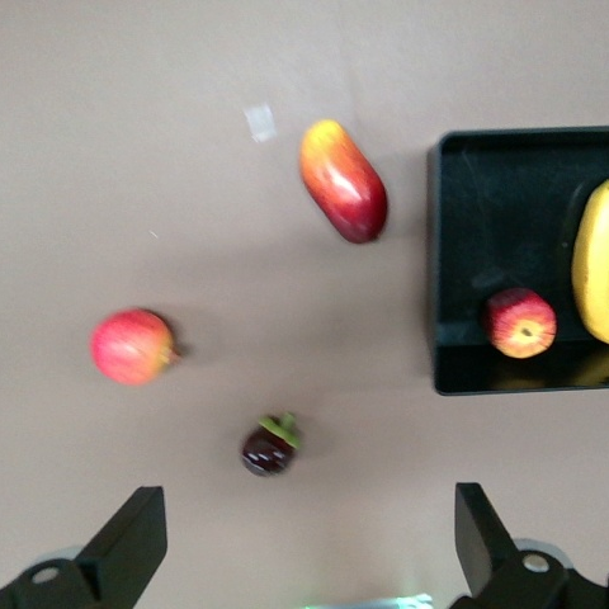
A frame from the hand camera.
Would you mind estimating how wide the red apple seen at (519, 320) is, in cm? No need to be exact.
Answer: 7 cm
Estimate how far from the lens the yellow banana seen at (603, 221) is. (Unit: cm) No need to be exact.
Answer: 49 cm
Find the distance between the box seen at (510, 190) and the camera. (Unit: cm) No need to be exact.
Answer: 51 cm
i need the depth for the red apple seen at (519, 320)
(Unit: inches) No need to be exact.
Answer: 19 in
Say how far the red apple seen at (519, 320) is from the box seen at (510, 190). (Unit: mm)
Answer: 136 mm
